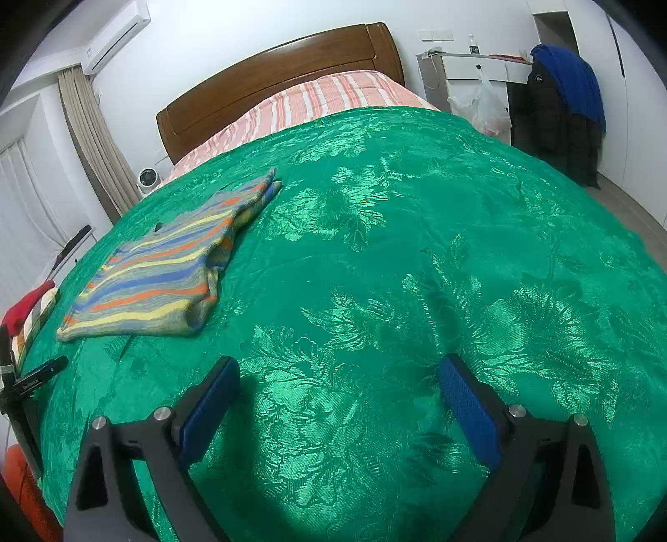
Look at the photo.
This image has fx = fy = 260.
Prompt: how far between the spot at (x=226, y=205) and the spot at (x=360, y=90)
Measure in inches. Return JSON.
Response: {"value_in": 50.5}

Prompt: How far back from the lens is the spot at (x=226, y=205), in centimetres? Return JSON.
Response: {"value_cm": 30.7}

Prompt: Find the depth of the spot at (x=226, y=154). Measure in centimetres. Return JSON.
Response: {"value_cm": 86.7}

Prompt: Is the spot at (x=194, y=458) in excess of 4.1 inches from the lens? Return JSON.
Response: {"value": false}

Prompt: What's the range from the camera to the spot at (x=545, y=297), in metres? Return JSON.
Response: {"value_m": 0.105}

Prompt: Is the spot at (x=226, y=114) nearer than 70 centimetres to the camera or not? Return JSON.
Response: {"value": false}

